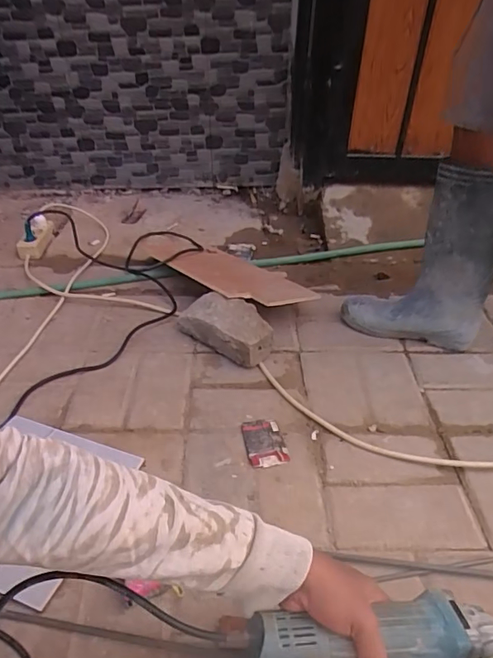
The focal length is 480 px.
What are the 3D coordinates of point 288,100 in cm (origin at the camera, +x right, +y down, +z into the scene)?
(13.0, -71.5, 160.7)

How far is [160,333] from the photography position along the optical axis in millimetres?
1051

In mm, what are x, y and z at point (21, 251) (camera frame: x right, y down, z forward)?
(-622, -208, 1331)

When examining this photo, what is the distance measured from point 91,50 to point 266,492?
1412 mm

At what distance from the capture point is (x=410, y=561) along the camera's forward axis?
2.000ft

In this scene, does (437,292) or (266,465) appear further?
(437,292)

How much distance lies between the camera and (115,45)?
150.2 cm

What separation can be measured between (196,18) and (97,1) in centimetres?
28.0

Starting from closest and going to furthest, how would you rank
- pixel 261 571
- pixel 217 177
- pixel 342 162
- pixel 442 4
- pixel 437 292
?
1. pixel 261 571
2. pixel 437 292
3. pixel 442 4
4. pixel 342 162
5. pixel 217 177

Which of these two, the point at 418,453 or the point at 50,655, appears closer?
the point at 50,655

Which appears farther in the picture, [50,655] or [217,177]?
[217,177]

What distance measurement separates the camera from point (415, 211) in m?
1.456

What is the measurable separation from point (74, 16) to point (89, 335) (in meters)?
0.993

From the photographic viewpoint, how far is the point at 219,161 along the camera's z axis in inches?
67.10

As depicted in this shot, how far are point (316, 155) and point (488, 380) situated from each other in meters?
0.900

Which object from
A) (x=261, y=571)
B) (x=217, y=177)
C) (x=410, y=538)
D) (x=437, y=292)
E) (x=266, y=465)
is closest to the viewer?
(x=261, y=571)

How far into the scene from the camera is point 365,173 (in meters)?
1.524

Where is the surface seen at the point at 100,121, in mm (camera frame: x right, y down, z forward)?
(-474, -660, 1607)

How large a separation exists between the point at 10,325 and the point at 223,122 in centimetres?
100.0

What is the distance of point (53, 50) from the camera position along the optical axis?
4.865 feet

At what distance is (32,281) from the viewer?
3.895 ft

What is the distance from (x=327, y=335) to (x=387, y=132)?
2.433 feet

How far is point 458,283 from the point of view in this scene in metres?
0.928
